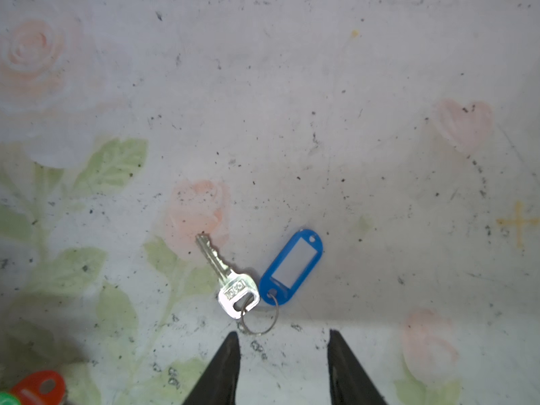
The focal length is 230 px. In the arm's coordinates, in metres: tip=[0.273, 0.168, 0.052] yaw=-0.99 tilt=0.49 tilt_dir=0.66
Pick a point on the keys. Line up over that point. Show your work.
Keys: at (238, 293)
Going straight down, the gripper lands at: (283, 304)
Error right in the picture ≈ -0.027 m
Error up in the picture ≈ 0.006 m
Picture right, in the arm's axes = (cos(yaw), sin(yaw)) = (cos(-0.99), sin(-0.99)) = (0.549, -0.836)
Picture up, in the arm's axes = (-sin(yaw), cos(yaw)) = (0.836, 0.549)
Move = error right × picture right + error up × picture up = -0.027 × (0.549, -0.836) + 0.006 × (0.836, 0.549) = (-0.010, 0.026) m
Target = tip + move = (0.273, 0.168) + (-0.010, 0.026) = (0.263, 0.194) m
Distance to move = √((-0.010)² + 0.026²) = 0.028 m
Already lined up (within 0.02 m)? 0.028 ≥ 0.02, so no
